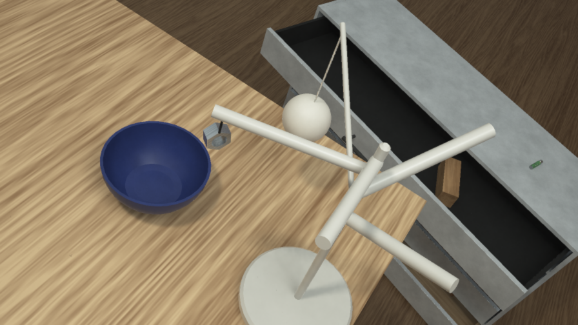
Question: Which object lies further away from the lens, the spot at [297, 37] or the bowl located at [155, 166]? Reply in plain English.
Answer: The spot at [297, 37] is deeper.

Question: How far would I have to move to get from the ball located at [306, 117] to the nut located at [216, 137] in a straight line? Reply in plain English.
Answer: roughly 14.7 centimeters

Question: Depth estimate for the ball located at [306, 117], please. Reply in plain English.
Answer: It's roughly 57.5 centimeters from the lens.

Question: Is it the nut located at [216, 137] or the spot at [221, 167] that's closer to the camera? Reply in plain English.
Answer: The nut located at [216, 137].

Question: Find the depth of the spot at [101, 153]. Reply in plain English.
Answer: Approximately 59.3 centimeters.

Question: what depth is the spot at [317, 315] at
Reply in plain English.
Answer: Approximately 57.8 centimeters.

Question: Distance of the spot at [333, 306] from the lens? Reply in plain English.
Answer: Estimated at 59.0 centimeters.

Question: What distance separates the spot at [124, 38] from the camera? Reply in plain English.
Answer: Close to 78.2 centimeters.

